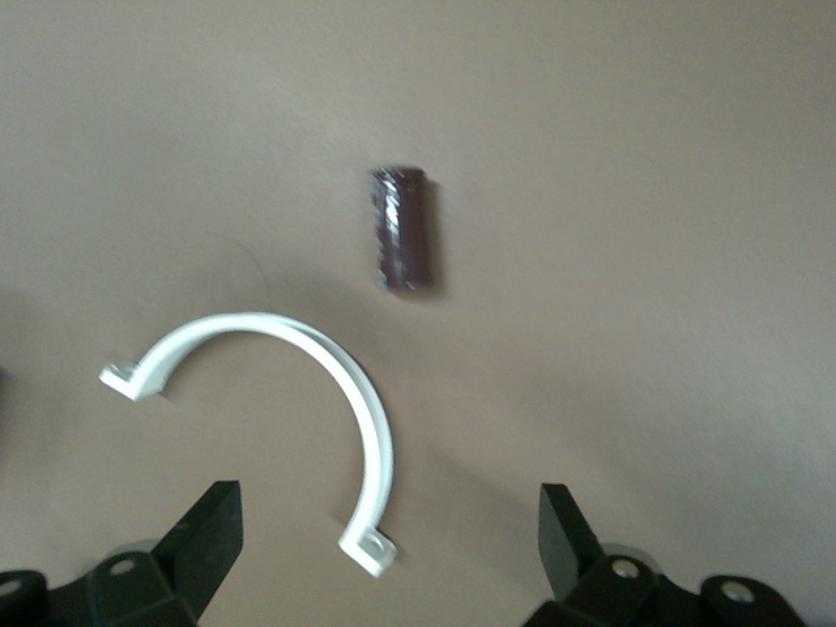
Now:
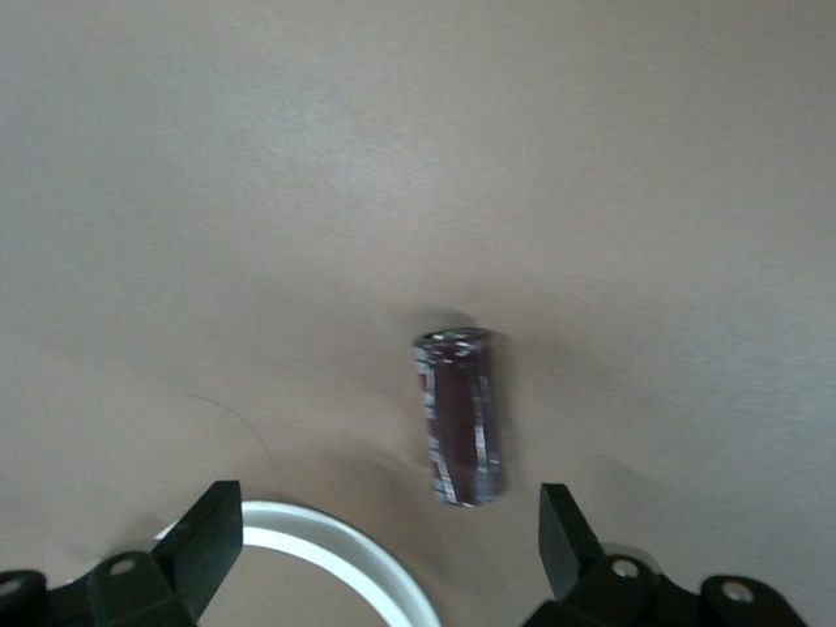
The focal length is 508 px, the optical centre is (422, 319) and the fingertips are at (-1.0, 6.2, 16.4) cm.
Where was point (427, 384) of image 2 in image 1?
[377, 202]
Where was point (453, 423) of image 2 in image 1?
[392, 229]
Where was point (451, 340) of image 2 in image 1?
[395, 171]
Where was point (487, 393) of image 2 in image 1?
[417, 209]
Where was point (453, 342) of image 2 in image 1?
[395, 172]
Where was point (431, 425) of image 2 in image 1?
[378, 232]
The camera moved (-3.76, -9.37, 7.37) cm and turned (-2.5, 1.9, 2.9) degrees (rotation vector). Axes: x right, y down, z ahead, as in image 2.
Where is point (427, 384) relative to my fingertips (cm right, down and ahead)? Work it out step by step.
In image 1: (377, 202)
Lens distortion: small
Without the rotation = (377, 202) rotated by (2.5, -1.9, -2.9) degrees = (353, 181)
Shift in y = 181 - 384 = -203 px
Pixels from centre = 181 - 319 = -138 px
Depth = (focal length * move down - pixels from centre * move ahead) / shift = (508 * (-9.37) - (-138) * 7.37) / (-203) = (-4759.96 - (-1017.06)) / (-203) = -3742.9 / (-203) = 18.4 cm
Right of the camera = (x - centre x) * depth / focal length = (427 - 422) * 18.4 / 508 = 0.2 cm
Down from the camera = (y - centre y) * depth / focal length = (384 - 319) * 18.4 / 508 = 2.4 cm
Offset = (right, down, depth) - fingertips = (0.2, 2.4, 18.4) - (-1.0, 6.2, 16.4) = (1.2, -3.8, 2.0) cm
Between the fingers? no
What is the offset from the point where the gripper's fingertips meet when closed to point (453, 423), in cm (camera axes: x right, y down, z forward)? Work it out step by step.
In image 1: (392, 229)
Lens distortion: small
Without the rotation = (392, 229) rotated by (2.5, -1.9, -2.9) degrees = (370, 208)
Shift in y = 208 - 423 = -215 px
Pixels from centre = 208 - 319 = -111 px
Depth = (focal length * move down - pixels from centre * move ahead) / shift = (508 * (-9.37) - (-111) * 7.37) / (-215) = (-4759.96 - (-818.07)) / (-215) = -3941.89 / (-215) = 18.3 cm
Right of the camera = (x - centre x) * depth / focal length = (453 - 422) * 18.3 / 508 = 1.1 cm
Down from the camera = (y - centre y) * depth / focal length = (423 - 319) * 18.3 / 508 = 3.7 cm
Offset = (right, down, depth) - fingertips = (1.1, 3.7, 18.3) - (-1.0, 6.2, 16.4) = (2.1, -2.5, 1.9) cm
Between the fingers? no
